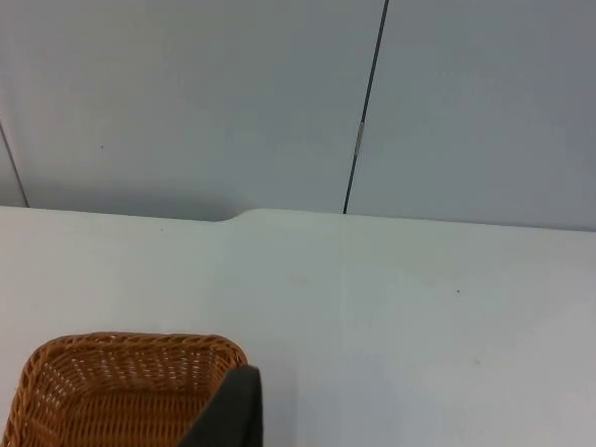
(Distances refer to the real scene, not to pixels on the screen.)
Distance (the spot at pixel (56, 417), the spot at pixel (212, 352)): 5.7 inches
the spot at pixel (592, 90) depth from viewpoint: 24.6 inches
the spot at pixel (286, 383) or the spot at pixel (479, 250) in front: the spot at pixel (286, 383)
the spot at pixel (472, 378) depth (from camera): 24.4 inches
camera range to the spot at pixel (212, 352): 21.7 inches
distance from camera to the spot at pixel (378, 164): 27.8 inches
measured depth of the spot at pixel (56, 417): 21.1 inches
